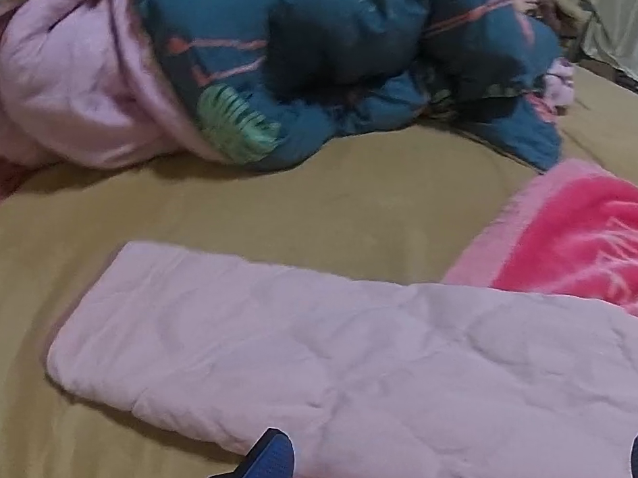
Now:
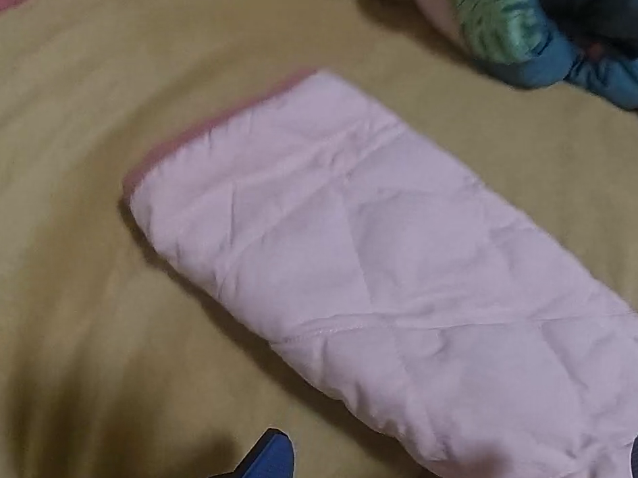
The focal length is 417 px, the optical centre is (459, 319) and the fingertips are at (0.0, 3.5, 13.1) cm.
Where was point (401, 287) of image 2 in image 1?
[187, 349]
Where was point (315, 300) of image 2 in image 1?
[142, 377]
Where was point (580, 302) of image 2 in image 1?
[333, 302]
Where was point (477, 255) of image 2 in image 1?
[236, 309]
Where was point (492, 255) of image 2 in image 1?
[250, 303]
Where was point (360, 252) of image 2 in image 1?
[163, 340]
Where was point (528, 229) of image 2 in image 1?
[284, 273]
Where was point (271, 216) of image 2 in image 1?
[114, 344]
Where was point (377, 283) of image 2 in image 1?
[175, 353]
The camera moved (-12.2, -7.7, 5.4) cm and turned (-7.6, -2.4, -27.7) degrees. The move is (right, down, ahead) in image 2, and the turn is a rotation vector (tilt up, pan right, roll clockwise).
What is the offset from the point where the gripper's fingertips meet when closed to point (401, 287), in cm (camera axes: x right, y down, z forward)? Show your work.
Same point in image 1: (187, 349)
Lens distortion: too large to triangulate
Depth ≈ 17.4 cm
Right of the camera = (x - centre x) · depth / focal length = (401 - 459) · 17.4 / 417 = -2.4 cm
Down from the camera = (y - centre y) · depth / focal length = (287 - 319) · 17.4 / 417 = -1.3 cm
From the fingertips = (right, down, depth) - fingertips = (-2.4, -1.3, 17.4) - (0.0, 3.5, 13.1) = (-2.4, -4.8, 4.3) cm
Between the fingers? no
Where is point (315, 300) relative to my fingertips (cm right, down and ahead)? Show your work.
Same point in image 1: (142, 377)
Lens distortion: too large to triangulate
Depth ≈ 15.6 cm
Right of the camera ≈ -5.6 cm
Down from the camera ≈ -0.8 cm
From the fingertips = (right, down, depth) - fingertips = (-5.6, -0.8, 15.6) - (0.0, 3.5, 13.1) = (-5.6, -4.3, 2.5) cm
Between the fingers? no
